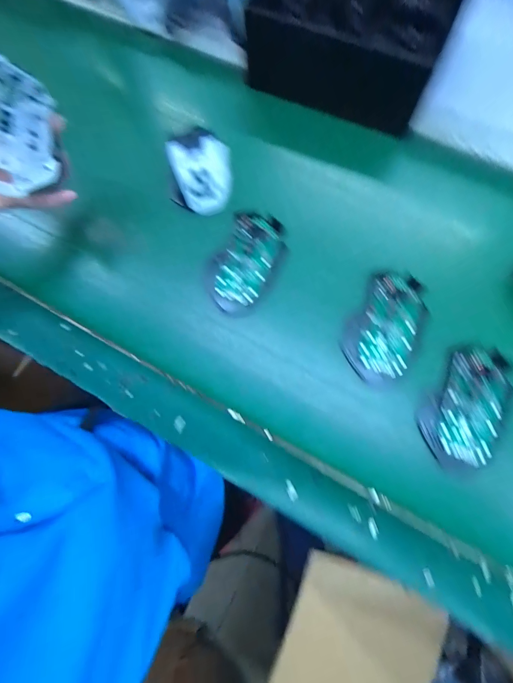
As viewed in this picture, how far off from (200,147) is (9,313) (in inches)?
11.11

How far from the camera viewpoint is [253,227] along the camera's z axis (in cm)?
33.5

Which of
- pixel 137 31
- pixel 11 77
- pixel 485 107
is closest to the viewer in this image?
pixel 11 77

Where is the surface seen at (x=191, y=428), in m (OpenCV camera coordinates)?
(-0.062, 0.084, 0.313)

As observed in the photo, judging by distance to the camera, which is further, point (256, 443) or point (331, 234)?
point (331, 234)

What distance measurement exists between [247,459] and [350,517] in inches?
4.13

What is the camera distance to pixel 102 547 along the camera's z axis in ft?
0.741

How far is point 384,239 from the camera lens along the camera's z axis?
402mm

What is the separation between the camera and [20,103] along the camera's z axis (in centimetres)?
29.3

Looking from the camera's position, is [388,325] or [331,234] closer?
[388,325]

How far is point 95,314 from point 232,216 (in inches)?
9.82

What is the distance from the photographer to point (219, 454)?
1.000ft

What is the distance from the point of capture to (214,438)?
0.309 metres

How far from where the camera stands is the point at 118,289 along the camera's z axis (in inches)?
17.27

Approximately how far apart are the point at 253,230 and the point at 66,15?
1.626ft

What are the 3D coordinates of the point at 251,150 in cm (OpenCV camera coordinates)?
(-0.5, -23.3, 36.2)

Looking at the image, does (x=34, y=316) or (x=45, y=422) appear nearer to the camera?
(x=45, y=422)

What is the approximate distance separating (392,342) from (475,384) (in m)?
0.083

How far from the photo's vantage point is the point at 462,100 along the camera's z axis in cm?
36.8

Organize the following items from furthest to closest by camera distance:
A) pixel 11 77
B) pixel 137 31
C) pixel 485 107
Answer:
pixel 137 31
pixel 485 107
pixel 11 77

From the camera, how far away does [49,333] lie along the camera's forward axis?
343 mm

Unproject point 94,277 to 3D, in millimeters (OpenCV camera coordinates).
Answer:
(-211, -85, 413)

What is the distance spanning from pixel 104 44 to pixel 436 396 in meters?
0.682
